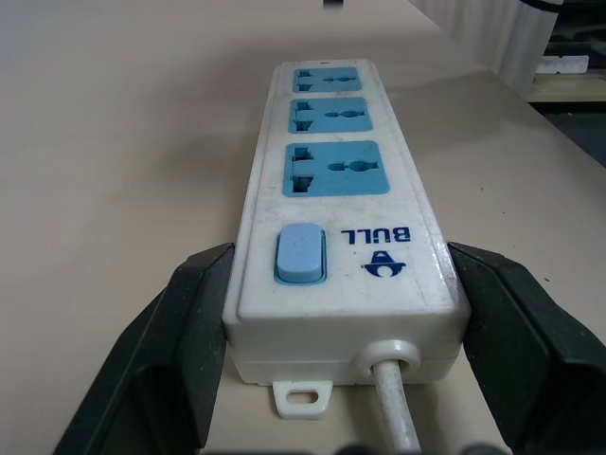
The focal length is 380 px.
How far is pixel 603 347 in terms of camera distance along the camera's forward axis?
6.0cm

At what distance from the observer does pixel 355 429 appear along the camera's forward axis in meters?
0.096

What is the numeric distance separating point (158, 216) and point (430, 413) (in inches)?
4.88

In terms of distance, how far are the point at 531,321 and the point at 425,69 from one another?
263 mm

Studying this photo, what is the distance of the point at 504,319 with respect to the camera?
7.1 cm

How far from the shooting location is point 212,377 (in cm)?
7.8

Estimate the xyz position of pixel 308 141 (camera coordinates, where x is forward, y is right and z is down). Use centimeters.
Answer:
(14.1, 0.2, -3.3)

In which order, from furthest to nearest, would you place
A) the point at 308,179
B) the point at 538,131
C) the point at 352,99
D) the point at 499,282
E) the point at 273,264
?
the point at 538,131, the point at 352,99, the point at 308,179, the point at 273,264, the point at 499,282

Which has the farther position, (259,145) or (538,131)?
(538,131)

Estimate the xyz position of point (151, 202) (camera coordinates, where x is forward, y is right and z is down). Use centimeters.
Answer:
(16.4, -6.7, -1.2)

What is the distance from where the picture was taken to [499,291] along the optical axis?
7.2 cm

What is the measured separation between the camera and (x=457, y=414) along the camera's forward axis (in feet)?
0.321

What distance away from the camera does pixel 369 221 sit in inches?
4.12

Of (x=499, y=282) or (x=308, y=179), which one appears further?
(x=308, y=179)

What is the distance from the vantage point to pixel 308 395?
4.01 inches

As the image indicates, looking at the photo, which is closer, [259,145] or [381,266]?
[381,266]

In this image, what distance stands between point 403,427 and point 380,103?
13.0 centimetres

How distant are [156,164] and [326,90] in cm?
9.1

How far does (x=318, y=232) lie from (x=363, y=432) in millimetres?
53

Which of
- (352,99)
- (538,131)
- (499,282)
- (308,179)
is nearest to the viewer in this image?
(499,282)

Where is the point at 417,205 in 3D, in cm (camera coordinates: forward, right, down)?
(10.9, 3.3, -0.7)

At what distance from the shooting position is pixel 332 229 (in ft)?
0.338

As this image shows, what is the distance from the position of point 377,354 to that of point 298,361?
0.79 inches
